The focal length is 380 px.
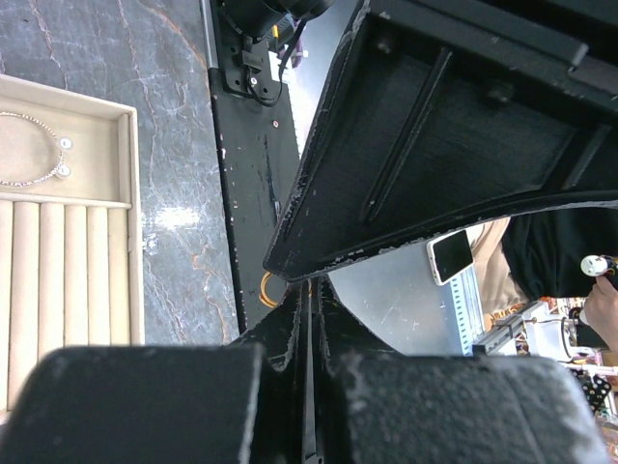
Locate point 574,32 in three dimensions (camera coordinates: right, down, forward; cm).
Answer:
(5.7, -4.4, 8.2)

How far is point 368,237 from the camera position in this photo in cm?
11.0

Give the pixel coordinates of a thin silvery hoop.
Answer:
(28,145)

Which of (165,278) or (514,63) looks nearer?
(514,63)

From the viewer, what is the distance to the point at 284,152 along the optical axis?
469 mm

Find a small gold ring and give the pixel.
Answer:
(263, 294)

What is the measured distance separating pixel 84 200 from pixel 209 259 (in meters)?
0.124

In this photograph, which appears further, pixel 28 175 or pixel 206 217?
pixel 206 217

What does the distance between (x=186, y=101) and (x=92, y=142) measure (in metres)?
0.111

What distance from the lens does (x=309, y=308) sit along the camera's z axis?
10.8cm

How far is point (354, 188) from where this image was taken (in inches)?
4.21

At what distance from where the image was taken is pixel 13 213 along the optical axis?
10.25 inches

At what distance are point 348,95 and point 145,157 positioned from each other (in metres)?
0.299

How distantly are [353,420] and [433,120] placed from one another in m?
0.084

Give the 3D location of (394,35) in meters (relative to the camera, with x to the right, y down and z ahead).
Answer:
(0.019, -0.047, 0.089)

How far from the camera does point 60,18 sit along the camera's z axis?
316mm

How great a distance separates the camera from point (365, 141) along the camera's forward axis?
0.102 metres

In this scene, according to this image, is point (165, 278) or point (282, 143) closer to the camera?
point (165, 278)

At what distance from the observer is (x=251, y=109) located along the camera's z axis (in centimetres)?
44.5
